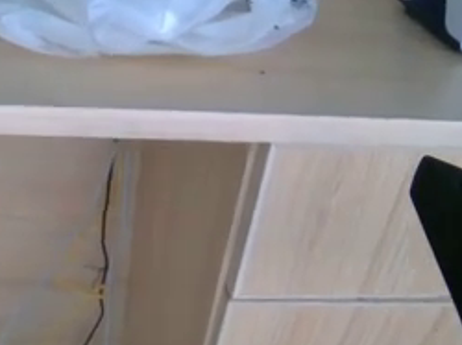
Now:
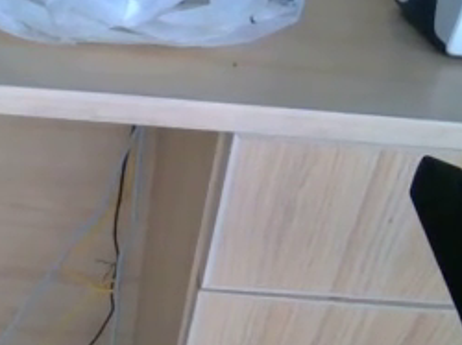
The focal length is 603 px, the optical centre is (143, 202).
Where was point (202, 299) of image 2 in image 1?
[232, 309]
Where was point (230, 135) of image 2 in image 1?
[265, 146]
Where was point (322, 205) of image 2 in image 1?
[355, 210]
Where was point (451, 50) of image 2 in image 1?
out of view
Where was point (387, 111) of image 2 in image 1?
[420, 114]
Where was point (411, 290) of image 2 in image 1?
[435, 286]
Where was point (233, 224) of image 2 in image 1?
[266, 233]
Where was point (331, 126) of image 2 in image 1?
[368, 132]
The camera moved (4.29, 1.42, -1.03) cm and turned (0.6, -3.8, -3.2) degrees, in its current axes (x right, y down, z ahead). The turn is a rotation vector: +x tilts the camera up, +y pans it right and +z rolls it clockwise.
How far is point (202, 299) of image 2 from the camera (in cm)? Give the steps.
In image 1: (232, 309)
Lens distortion: small
With the camera's turn undone = (232, 309) rotated by (-0.6, 3.8, 3.2) degrees = (267, 323)
Disparity in x = 267 − 202 = 65 px
Pixels from centre = 267 − 143 = 124 px
Depth = (focal length × move right − pixels from centre × move ahead) / disparity = (603 × 4.29 − 124 × (-1.03)) / 65 = (2586.87 − (-127.72)) / 65 = 2714.59 / 65 = 41.8 cm
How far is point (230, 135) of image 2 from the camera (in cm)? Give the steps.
In image 1: (265, 146)
Lens distortion: small
With the camera's turn undone = (265, 146) rotated by (-0.6, 3.8, 3.2) degrees = (310, 160)
Disparity in x = 310 − 230 = 80 px
Pixels from centre = 310 − 143 = 167 px
Depth = (focal length × move right − pixels from centre × move ahead) / disparity = (603 × 4.29 − 167 × (-1.03)) / 80 = (2586.87 − (-172.01)) / 80 = 2758.88 / 80 = 34.5 cm
